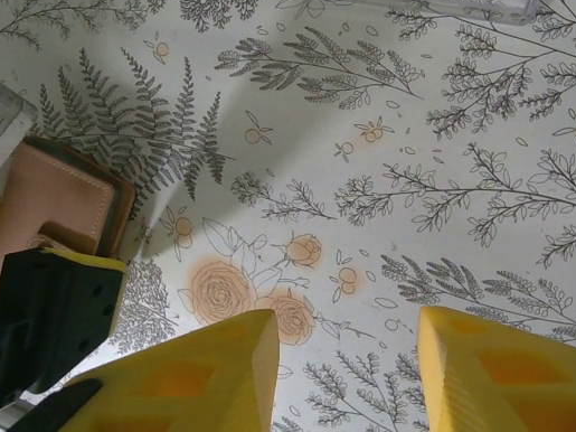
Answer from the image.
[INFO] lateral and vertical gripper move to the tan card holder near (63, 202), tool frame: 15.1 cm to the left, 4.6 cm down
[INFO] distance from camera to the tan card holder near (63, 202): 23.3 cm
